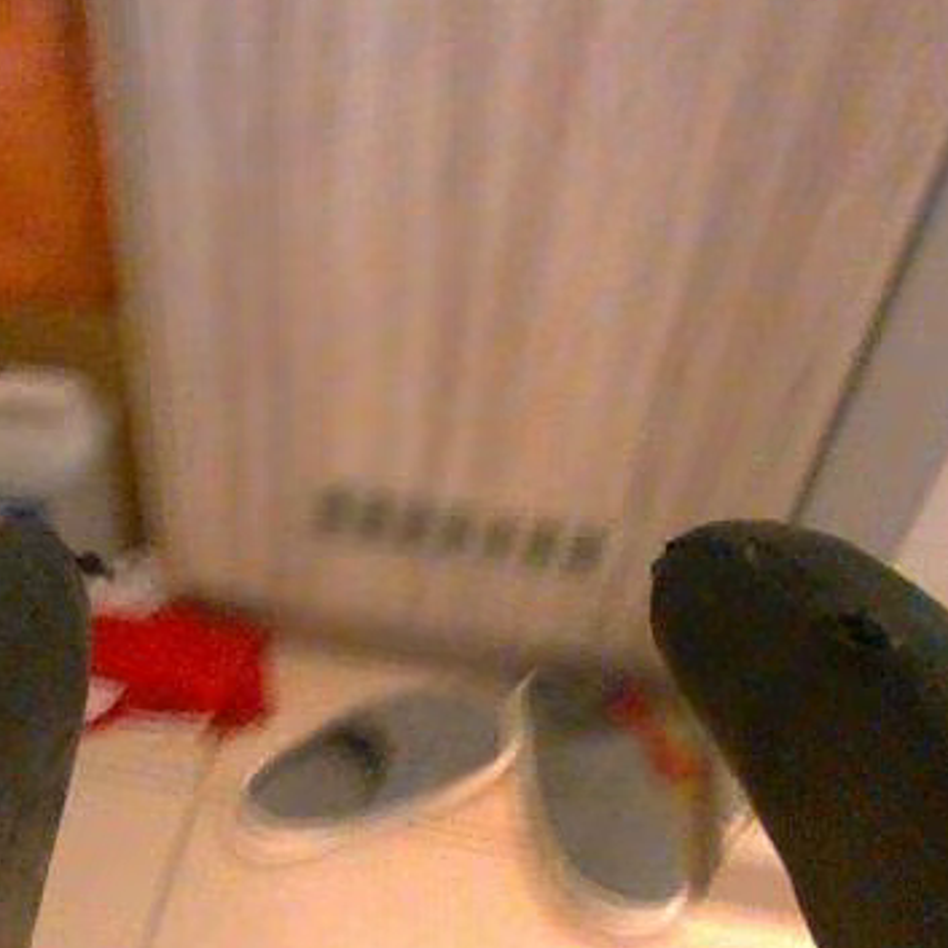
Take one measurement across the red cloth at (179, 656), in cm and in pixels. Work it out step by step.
Real span: about 10.3 cm
Edge pixels: (179, 602), (179, 713)
Apparent span = 713 - 602 = 111 px
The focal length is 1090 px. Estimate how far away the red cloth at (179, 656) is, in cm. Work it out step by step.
Depth = focal length * real span / apparent span = 1090 * 10.3 / 111 = 101.1 cm
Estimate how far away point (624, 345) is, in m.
0.728
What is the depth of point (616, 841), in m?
0.855
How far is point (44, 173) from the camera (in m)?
0.867
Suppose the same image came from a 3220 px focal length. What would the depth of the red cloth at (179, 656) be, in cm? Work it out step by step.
Depth = focal length * real span / apparent span = 3220 * 10.3 / 111 = 298.8 cm
